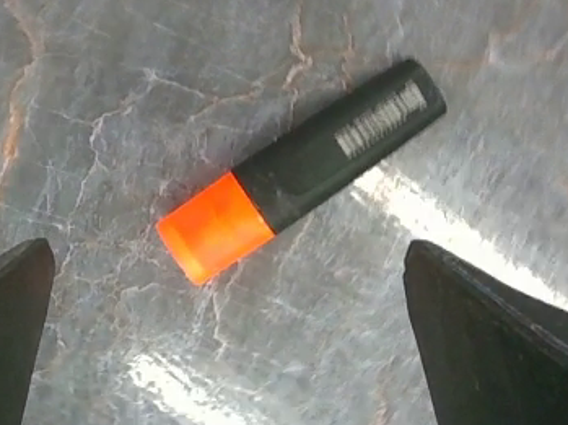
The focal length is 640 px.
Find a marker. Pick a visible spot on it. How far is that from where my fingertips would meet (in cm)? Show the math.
Where the fingertips would meet: at (226, 256), depth ~ 14.9 cm
Marker: at (297, 173), depth ~ 21.2 cm
Ahead = object depth - fingertip depth = 21.2 - 14.9 = 6.3 cm
Right of the fingertips ~ 2.3 cm
Down from the fingertips ~ -1.9 cm
Distance = sqrt(ahead**2 + right**2 + down**2) = sqrt(6.3**2 + 2.3**2 + (-1.9)**2) = 7.0 cm
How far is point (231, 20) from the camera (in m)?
0.222
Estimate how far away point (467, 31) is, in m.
0.222
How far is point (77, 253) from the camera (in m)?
0.230
